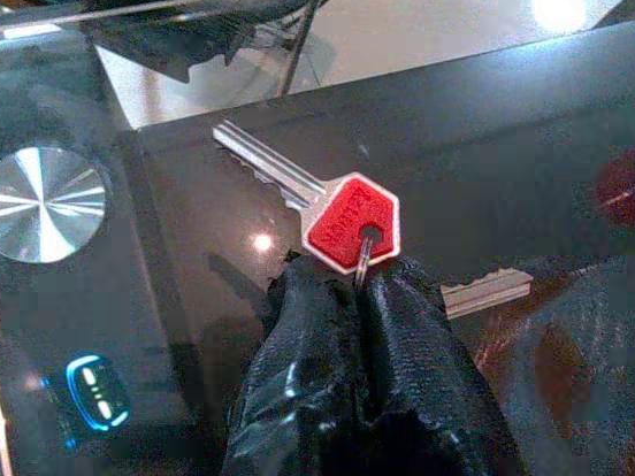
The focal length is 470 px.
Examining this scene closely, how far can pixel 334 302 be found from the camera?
0.075 m

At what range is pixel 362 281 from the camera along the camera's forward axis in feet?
0.278

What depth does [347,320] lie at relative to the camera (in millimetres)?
72

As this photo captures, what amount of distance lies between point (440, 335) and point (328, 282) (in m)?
0.023

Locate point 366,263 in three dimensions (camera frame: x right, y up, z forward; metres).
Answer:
(0.009, -0.005, 0.091)

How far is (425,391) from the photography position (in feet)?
0.192

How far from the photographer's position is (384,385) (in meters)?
0.063

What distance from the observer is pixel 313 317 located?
0.072 metres

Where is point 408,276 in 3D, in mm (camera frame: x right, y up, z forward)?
(17, -7, 87)

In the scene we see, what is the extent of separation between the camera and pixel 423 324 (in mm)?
68

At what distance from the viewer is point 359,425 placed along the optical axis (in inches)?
2.67

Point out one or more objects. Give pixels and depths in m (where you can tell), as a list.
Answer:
- keys (320, 208): 0.102 m
- round metal disc (38, 204)
